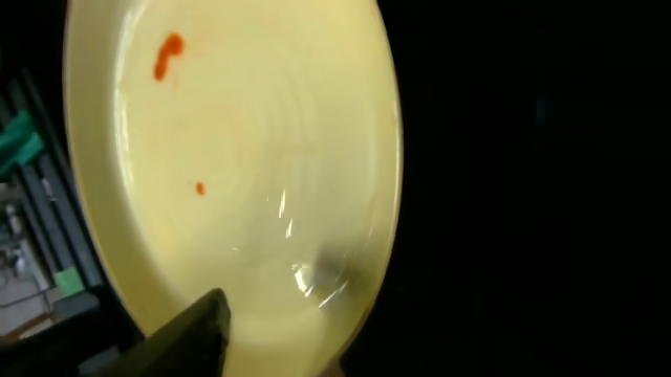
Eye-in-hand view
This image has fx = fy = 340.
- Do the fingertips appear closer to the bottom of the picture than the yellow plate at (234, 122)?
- Yes.
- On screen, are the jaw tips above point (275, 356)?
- Yes.
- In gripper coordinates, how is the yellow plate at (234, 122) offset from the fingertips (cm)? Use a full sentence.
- The three-part move needed to put the fingertips on the yellow plate at (234, 122) is 3.8 cm left, 4.0 cm up and 5.6 cm forward.
